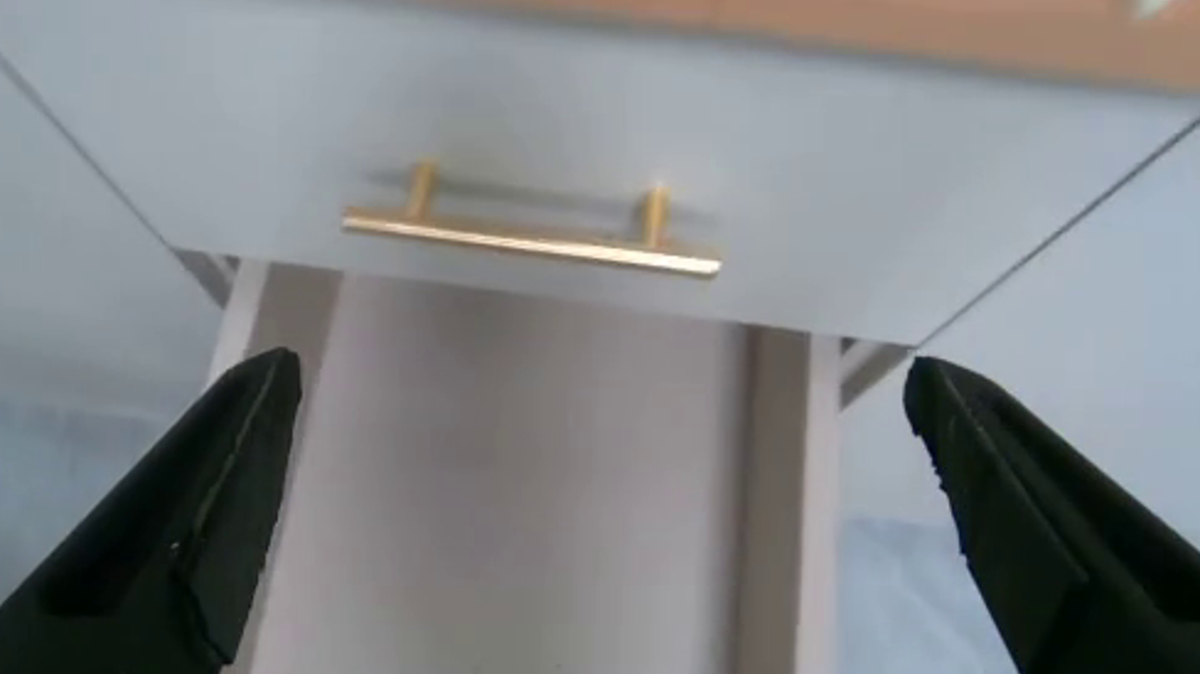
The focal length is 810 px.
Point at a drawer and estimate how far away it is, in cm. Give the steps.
Pixel: (874, 175)
Opposite edges: (37, 95), (1064, 222)
Size in pixels = sqrt((1064 - 37)^2 + (222 - 95)^2) = 1035 px
Physical size ≈ 36.7 cm
Distance from the camera = focal length * physical size / size in pixels = 810 * 36.7 / 1035 = 28.7 cm
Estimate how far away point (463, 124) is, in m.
0.268
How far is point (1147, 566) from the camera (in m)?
0.082
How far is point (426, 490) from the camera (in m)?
0.579
